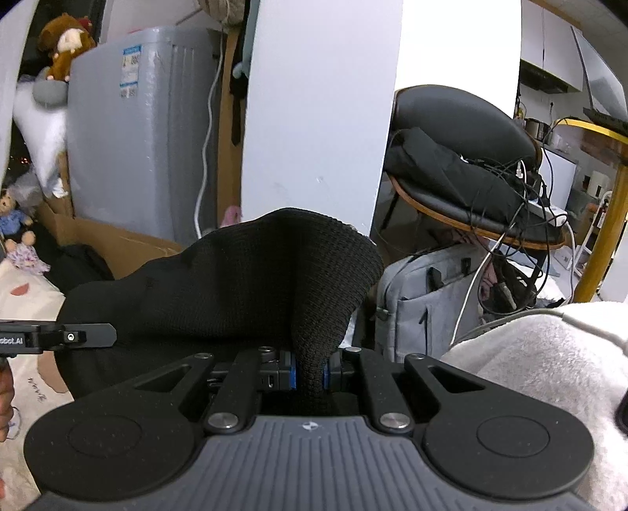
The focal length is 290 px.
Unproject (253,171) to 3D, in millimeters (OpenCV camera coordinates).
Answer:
(-104, -171, 498)

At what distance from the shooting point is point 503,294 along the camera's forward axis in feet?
2.974

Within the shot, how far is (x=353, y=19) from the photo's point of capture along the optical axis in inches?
13.17

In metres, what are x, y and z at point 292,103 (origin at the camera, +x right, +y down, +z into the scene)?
(-0.031, -0.267, 0.427)

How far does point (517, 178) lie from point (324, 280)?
0.667 metres

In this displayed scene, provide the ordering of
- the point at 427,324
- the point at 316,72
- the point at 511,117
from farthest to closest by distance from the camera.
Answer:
1. the point at 511,117
2. the point at 427,324
3. the point at 316,72

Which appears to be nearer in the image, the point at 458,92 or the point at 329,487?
the point at 329,487

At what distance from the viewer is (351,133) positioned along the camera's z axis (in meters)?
0.432

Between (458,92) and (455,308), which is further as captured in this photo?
(458,92)

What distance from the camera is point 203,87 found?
28.43 inches

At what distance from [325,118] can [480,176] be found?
0.362m

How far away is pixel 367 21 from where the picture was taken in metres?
0.331

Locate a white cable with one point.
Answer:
[205, 166]

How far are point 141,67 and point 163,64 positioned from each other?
62 mm

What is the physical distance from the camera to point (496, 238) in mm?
529

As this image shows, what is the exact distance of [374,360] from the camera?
9.1 centimetres

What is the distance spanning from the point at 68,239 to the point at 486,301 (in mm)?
1526

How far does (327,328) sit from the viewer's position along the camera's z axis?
4.44 inches
